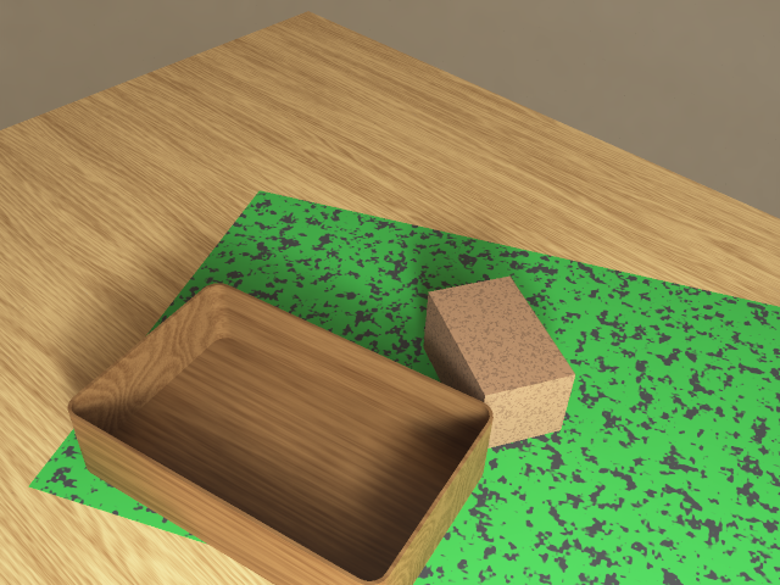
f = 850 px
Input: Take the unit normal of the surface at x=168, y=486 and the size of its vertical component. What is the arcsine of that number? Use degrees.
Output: 0
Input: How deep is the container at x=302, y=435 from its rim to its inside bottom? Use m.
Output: 0.051
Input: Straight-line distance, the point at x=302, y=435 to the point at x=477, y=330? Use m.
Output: 0.133
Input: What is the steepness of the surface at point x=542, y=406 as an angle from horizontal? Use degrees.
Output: 90
